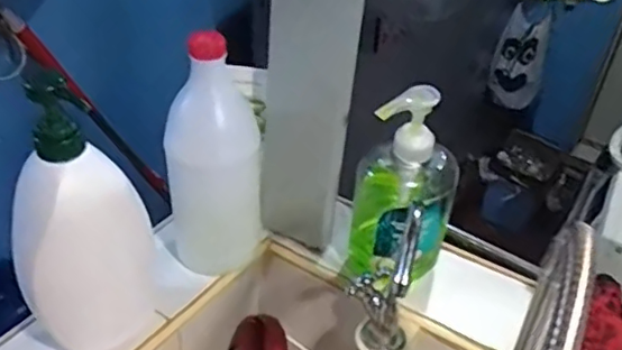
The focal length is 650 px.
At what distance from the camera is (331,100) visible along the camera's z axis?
0.596m

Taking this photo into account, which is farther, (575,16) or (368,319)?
(575,16)

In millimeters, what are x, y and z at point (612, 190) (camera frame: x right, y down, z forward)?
(511, 26, 1108)

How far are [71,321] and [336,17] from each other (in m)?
0.350

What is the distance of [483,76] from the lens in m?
2.184

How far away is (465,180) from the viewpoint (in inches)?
90.91

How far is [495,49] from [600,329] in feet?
5.679

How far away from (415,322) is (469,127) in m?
1.716

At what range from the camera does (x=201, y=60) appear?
1.772 ft

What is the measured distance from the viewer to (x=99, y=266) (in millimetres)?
563

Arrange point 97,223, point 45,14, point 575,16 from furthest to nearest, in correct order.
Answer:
point 575,16, point 45,14, point 97,223

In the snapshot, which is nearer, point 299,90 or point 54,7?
point 299,90

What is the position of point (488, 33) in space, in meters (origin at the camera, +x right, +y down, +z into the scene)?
(0.586, -0.468, 2.153)

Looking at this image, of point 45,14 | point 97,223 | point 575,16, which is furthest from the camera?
point 575,16

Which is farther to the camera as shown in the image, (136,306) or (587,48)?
(587,48)

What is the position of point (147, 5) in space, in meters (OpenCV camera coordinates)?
(-0.471, -0.490, 1.884)

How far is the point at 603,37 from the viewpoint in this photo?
2192 mm

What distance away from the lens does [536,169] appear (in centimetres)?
234.0

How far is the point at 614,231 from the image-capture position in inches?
40.26

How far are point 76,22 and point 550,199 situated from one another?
1.664 m

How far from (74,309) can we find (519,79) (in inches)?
75.79

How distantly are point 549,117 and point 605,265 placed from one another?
1.368 metres

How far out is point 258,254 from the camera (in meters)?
0.690
